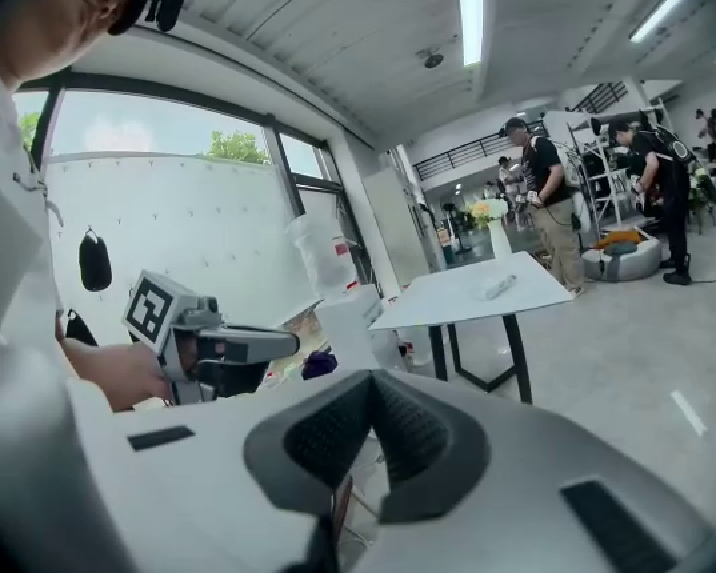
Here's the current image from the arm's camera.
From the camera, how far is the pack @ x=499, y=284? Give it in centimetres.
63.6
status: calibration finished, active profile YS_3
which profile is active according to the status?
The active profile is YS_3.
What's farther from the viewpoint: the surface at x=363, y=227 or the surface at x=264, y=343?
surface at x=363, y=227
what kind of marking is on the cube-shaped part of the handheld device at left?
black and white square fiducial marker
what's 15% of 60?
it's 9
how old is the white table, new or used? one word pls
Unknown
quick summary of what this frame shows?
A gripper's view of a bright indoor workspace with a person holding a device on the left, a white table with flowers behind it, and people standing in the background.
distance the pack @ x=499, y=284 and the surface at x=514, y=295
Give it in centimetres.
6.8
